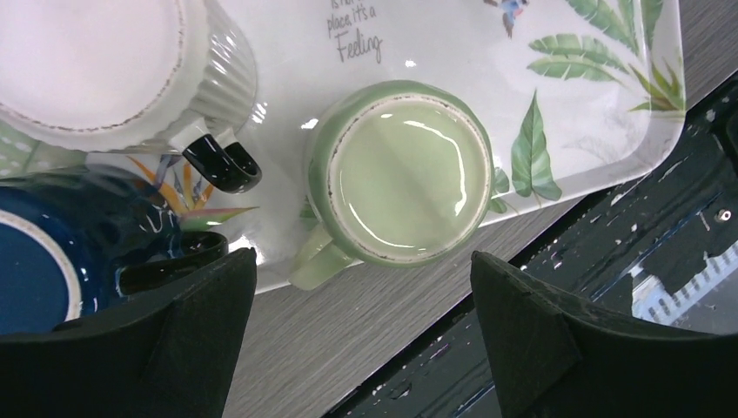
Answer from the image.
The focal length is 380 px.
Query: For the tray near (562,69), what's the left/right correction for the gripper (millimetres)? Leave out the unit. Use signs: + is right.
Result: +134
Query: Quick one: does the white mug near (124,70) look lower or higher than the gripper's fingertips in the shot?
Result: Higher
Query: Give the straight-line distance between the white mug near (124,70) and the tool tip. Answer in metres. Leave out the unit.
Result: 0.106
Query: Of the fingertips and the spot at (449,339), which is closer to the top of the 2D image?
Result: The fingertips
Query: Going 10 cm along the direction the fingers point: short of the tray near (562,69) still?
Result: Yes
